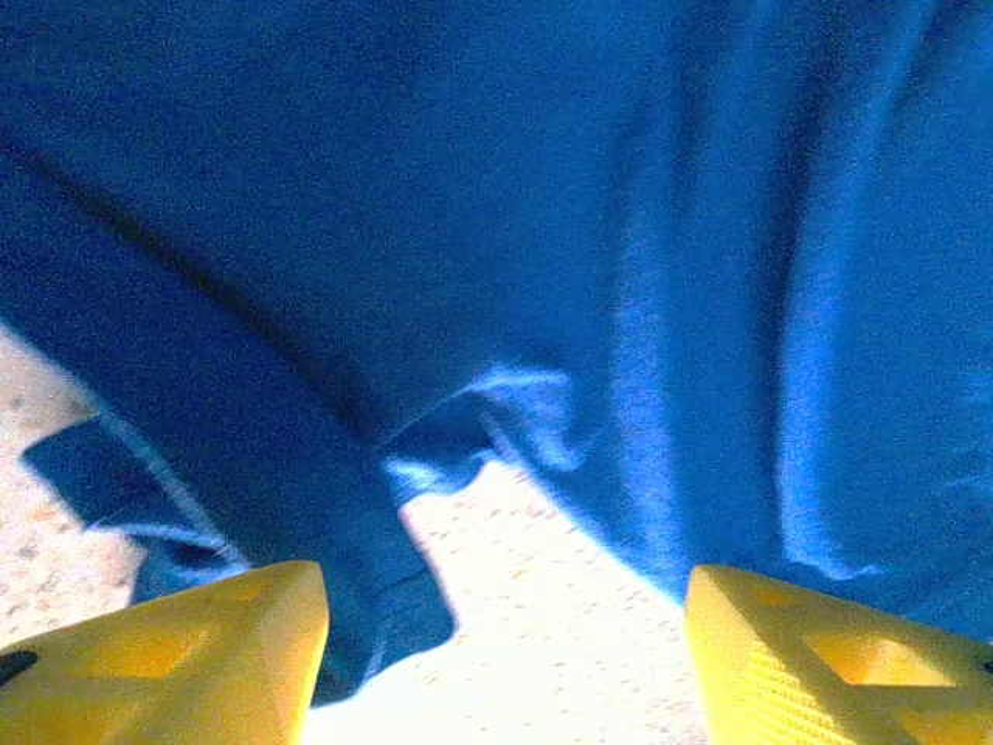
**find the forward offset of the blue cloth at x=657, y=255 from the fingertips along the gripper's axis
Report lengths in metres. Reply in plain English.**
The blue cloth at x=657, y=255 lies ahead of the gripper tips, along the gripper axis, by 0.080m.

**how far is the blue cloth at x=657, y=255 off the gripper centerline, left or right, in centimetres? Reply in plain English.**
To be in line with the blue cloth at x=657, y=255, the fingertips should slide 3.7cm to the right.

